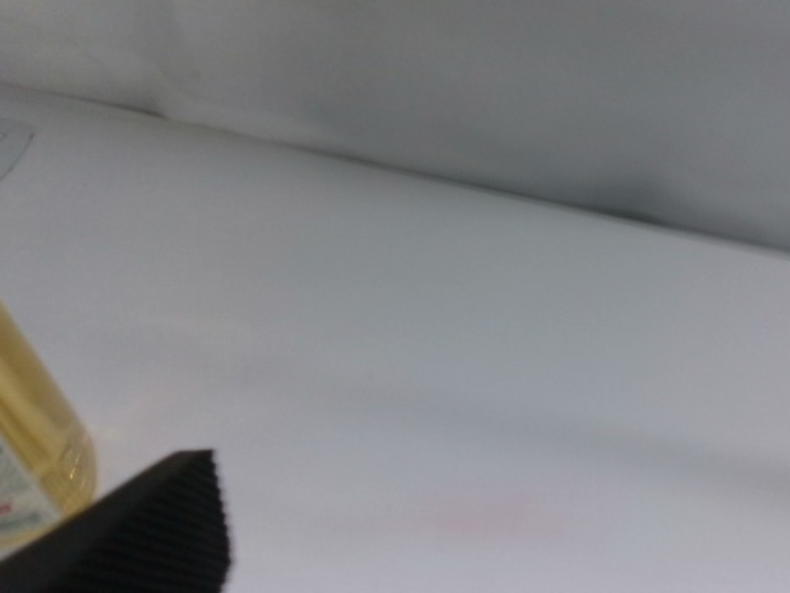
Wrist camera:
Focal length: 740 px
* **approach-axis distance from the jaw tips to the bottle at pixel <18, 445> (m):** 0.16
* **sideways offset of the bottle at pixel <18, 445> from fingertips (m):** left 0.21
